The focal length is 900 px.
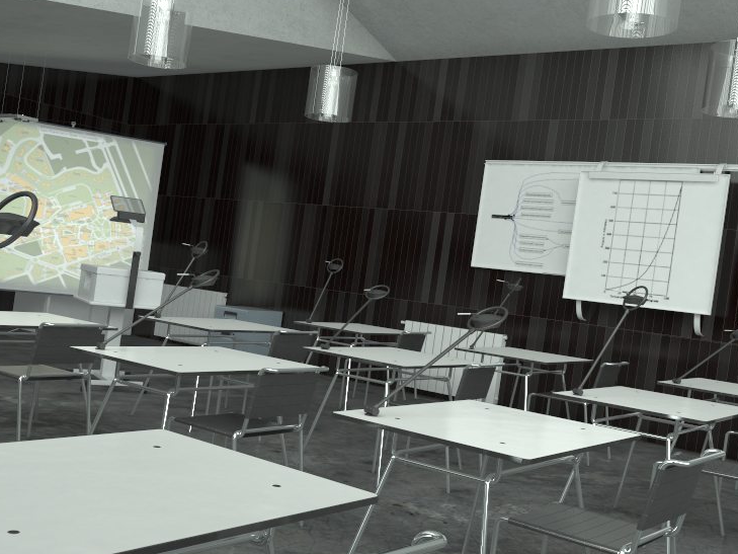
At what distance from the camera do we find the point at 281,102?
9924mm

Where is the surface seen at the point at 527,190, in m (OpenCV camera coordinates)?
(1.41, -0.77, 8.04)

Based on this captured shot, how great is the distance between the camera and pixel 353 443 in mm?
5831

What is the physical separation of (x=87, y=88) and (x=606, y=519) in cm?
948

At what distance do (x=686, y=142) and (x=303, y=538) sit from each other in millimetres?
5073

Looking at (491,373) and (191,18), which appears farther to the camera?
(191,18)

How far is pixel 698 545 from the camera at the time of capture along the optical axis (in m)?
4.34

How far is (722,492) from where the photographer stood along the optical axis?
566cm

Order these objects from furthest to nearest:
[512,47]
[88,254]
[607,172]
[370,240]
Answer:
1. [88,254]
2. [370,240]
3. [512,47]
4. [607,172]

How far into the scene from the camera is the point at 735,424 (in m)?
6.93

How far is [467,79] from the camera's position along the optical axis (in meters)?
8.57

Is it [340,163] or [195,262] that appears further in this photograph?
[195,262]

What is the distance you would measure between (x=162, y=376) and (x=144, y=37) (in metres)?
2.33

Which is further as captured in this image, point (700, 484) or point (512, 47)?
point (512, 47)

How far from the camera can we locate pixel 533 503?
477 cm

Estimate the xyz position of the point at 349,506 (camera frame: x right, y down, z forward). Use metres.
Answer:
(-0.04, 0.46, 1.79)

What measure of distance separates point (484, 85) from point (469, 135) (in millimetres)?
483

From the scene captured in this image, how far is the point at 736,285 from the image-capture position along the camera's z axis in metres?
6.98

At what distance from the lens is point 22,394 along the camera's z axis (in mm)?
6143

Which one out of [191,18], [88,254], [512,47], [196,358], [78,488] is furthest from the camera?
[88,254]

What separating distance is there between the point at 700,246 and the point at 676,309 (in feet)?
1.68

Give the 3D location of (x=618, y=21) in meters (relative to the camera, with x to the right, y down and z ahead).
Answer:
(1.03, -1.06, 3.75)

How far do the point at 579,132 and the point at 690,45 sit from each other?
3.67ft
